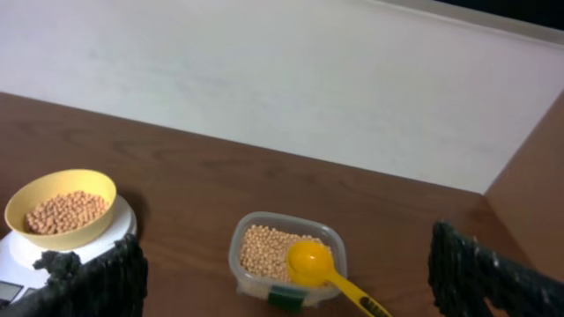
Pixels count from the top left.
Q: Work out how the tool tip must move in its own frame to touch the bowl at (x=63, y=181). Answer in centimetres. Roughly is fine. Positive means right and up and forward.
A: -31, -13, 28
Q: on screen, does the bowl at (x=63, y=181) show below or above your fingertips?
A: above
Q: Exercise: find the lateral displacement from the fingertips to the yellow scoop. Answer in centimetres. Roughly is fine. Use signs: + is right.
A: 4
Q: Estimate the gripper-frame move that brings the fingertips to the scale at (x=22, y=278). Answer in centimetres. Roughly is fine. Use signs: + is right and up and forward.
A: -31, -21, 18
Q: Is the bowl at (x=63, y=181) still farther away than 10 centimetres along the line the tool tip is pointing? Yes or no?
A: yes
